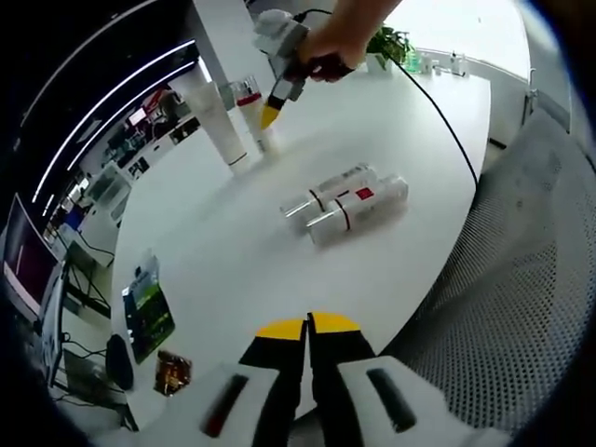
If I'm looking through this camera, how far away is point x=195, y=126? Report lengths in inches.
95.3 inches
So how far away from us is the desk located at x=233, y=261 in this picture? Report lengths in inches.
8.8 inches
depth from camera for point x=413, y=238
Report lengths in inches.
7.0 inches
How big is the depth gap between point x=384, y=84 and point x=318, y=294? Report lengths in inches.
15.7 inches
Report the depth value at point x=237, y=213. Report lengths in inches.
11.0 inches
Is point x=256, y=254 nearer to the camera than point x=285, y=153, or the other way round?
point x=256, y=254
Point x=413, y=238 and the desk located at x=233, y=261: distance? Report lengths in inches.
8.0 inches
